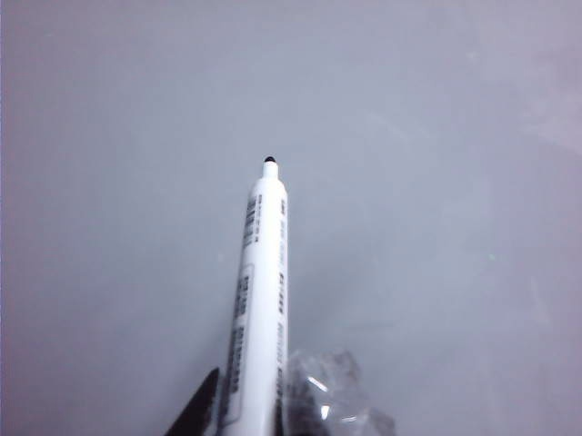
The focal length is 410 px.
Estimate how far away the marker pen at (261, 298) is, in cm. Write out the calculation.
Real size ≈ 1.3 cm
Edges: (236, 295), (287, 302)
Size in the image = sqrt((287 - 236)^2 + (302 - 295)^2) = 51 px
Depth = focal length * real size / size in the image = 410 * 1.3 / 51 = 10.5 cm
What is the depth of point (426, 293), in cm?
27.5
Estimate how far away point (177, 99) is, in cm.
30.7
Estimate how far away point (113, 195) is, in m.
0.33
